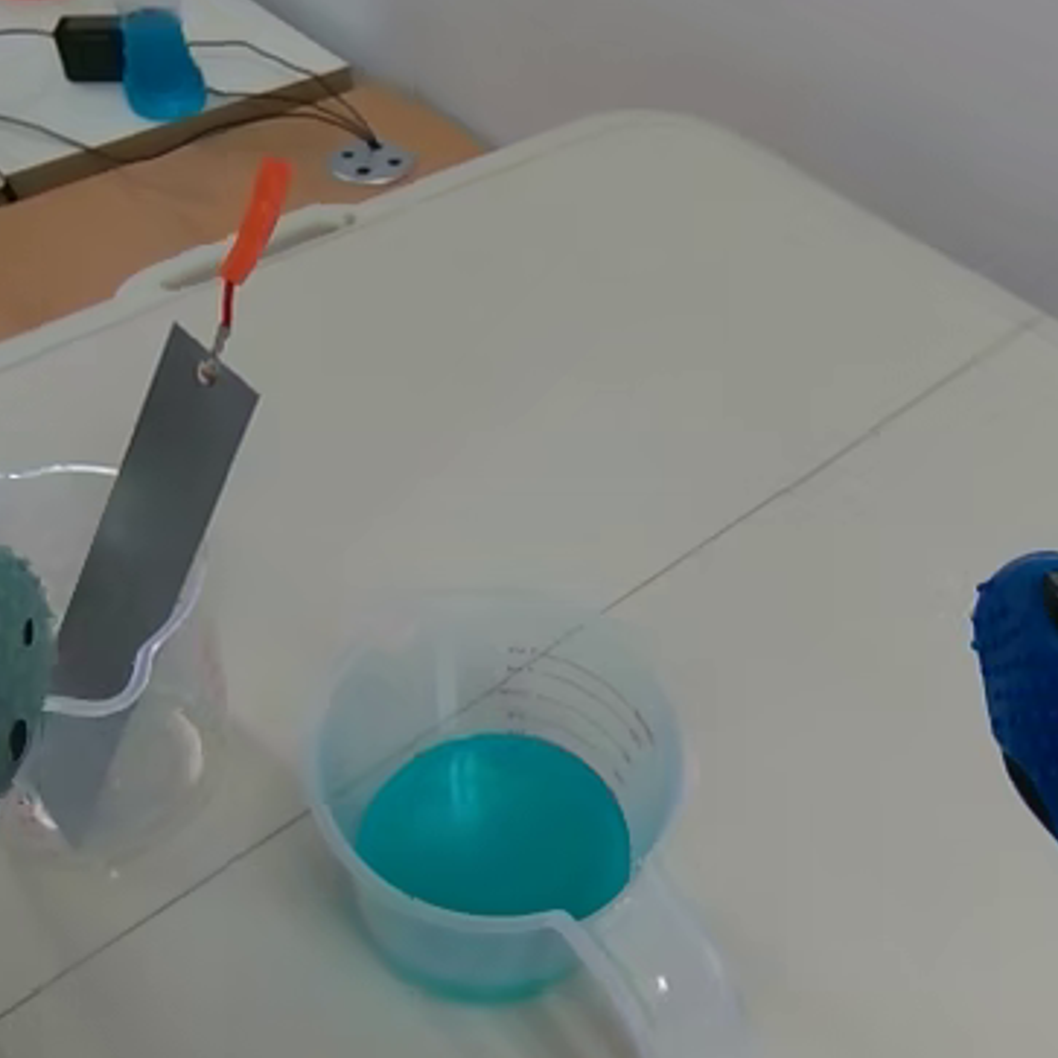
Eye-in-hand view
Would you say the blue solution at (164, 83) is wider than 8 centimeters?
=> No.
what is distance of the blue solution at (164, 83) to the camera
I need it in cm.
=> 97.8
Quick question, how long is the blue solution at (164, 83) in cm?
=> 8.9
